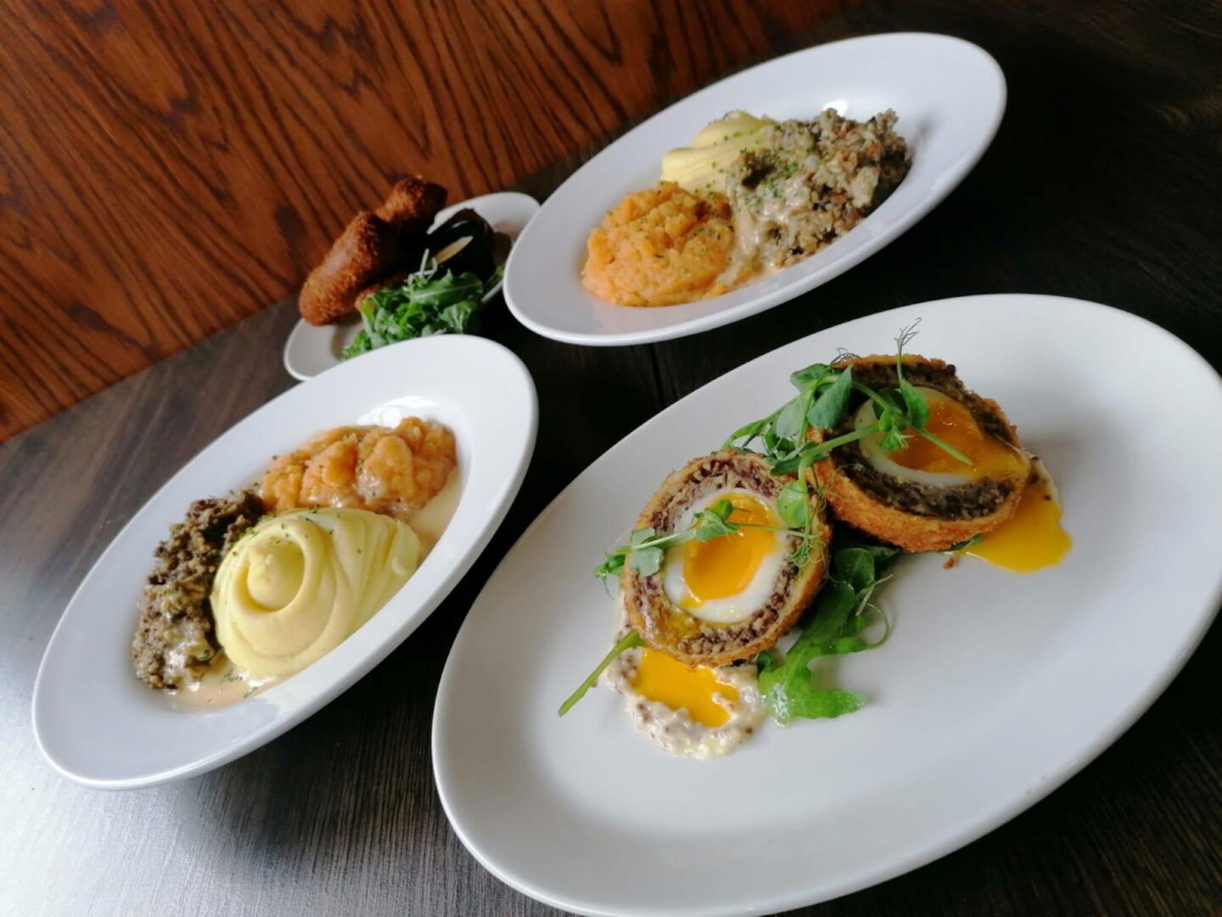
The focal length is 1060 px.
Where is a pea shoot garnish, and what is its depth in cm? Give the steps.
Pixel: (829, 411)
Edge pixels: (726, 441), (924, 399)
Apparent size = sqrt((924 - 726)^2 + (441 - 399)^2) = 202 px
True size ≈ 6.4 cm
Depth = focal length * true size / apparent size = 1060 * 6.4 / 202 = 33.6 cm
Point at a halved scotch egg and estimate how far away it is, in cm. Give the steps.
Pixel: (724, 569)
Edge pixels: (687, 664), (763, 458)
Apparent size = sqrt((763 - 687)^2 + (664 - 458)^2) = 220 px
True size ≈ 7.3 cm
Depth = focal length * true size / apparent size = 1060 * 7.3 / 220 = 35.2 cm
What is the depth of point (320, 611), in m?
0.408
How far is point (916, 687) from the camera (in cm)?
30.9
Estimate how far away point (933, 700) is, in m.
0.302
